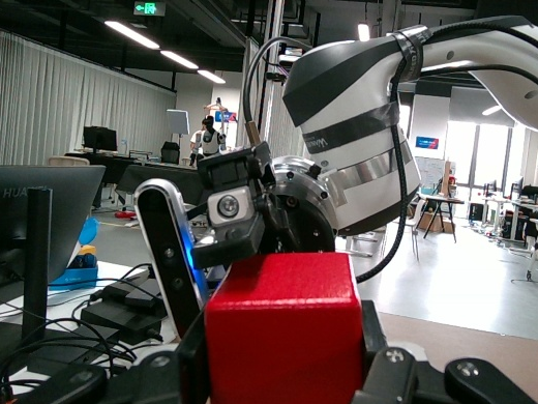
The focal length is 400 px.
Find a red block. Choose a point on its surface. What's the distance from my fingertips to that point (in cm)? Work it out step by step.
Where the fingertips would meet: pixel (290, 322), depth ≈ 16.4 cm
Red block: pixel (284, 321), depth ≈ 11.9 cm
Ahead = object depth - fingertip depth = 11.9 - 16.4 = -4.5 cm
Right of the fingertips ≈ 0.1 cm
Down from the fingertips ≈ -1.7 cm
Distance = √(ahead² + right² + down²) = √((-4.5)² + 0.1² + (-1.7)²) = 4.8 cm
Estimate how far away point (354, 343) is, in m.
0.120
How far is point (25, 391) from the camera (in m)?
0.682
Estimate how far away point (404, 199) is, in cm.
35.9
